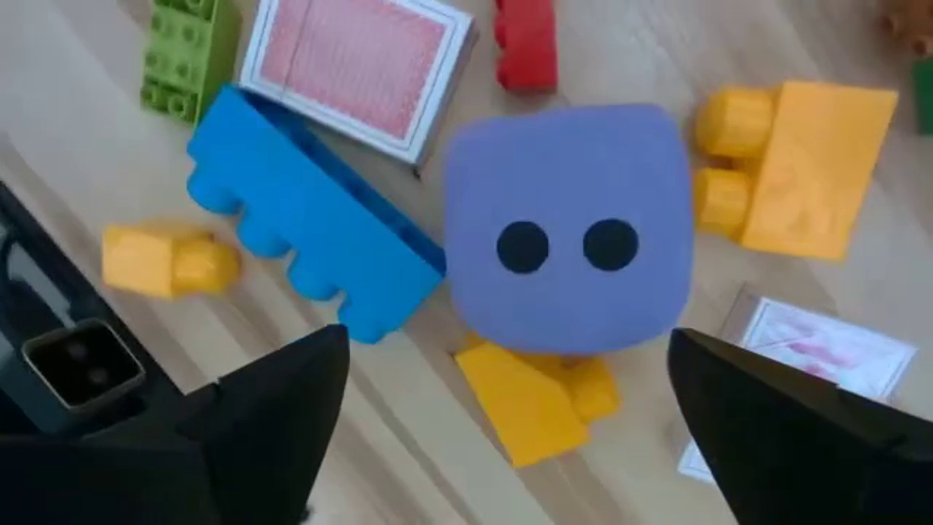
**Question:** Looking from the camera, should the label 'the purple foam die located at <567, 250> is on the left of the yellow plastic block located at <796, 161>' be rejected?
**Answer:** No.

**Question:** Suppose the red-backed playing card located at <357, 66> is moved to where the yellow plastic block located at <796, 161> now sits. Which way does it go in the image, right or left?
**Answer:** Right.

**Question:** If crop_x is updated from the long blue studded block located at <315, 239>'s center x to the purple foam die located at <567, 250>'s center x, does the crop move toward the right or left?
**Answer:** Right.

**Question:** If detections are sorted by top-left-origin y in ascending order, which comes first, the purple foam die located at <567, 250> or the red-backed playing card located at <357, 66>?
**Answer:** The red-backed playing card.

